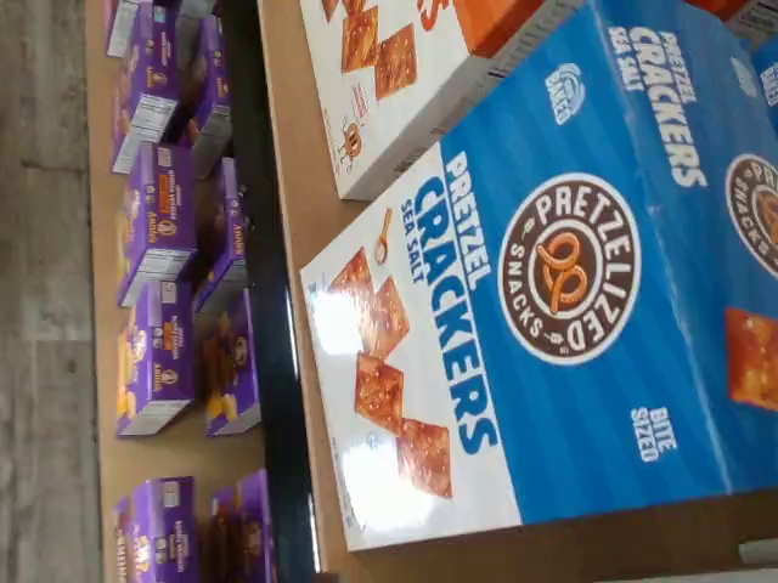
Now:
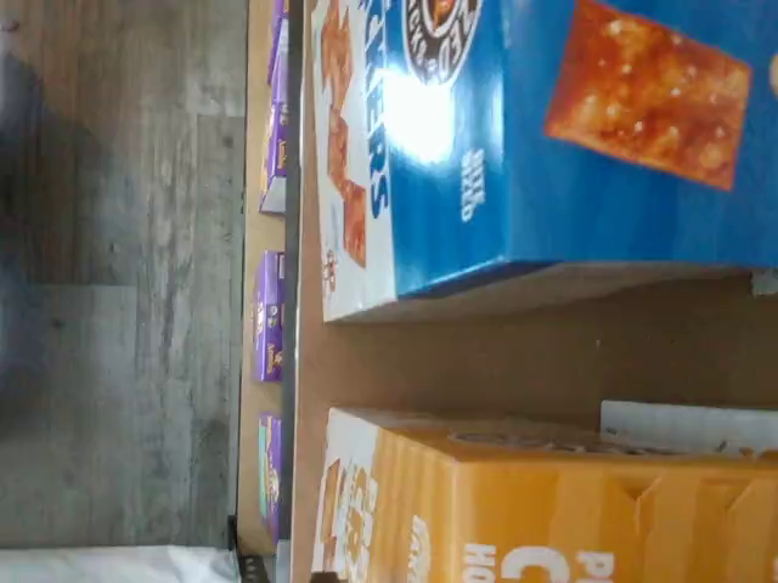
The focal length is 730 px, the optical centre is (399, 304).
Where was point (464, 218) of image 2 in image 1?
[646, 458]
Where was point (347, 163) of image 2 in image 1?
[402, 404]
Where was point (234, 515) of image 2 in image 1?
out of view
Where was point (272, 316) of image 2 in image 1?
[161, 550]
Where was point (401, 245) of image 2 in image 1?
[531, 479]
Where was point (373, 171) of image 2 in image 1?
[463, 414]
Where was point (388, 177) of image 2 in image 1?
[494, 420]
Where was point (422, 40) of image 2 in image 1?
[536, 318]
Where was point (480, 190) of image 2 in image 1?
[669, 438]
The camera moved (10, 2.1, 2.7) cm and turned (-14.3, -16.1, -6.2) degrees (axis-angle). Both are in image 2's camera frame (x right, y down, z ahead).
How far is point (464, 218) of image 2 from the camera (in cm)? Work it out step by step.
Match in image 1: (646, 458)
Lens distortion: small
With the camera's turn undone = (646, 458) rotated by (14.3, 16.1, 6.2) degrees = (884, 322)
Parallax in x = 884 - 464 = 420 px
Pixels from centre = 884 - 399 = 485 px
Depth = (focal length * move right - pixels from centre * move ahead) / parallax = (730 * 10 - 485 * 2.7) / 420 = (7300 - 1309.5) / 420 = 5990.5 / 420 = 14.3 cm
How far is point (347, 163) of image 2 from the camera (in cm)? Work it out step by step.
Match in image 1: (402, 404)
Lens distortion: small
With the camera's turn undone = (402, 404) rotated by (14.3, 16.1, 6.2) degrees = (612, 232)
Parallax in x = 612 - 347 = 265 px
Pixels from centre = 612 - 399 = 213 px
Depth = (focal length * move right - pixels from centre * move ahead) / parallax = (730 * 10 - 213 * 2.7) / 265 = (7300 - 575.1) / 265 = 6724.9 / 265 = 25.4 cm
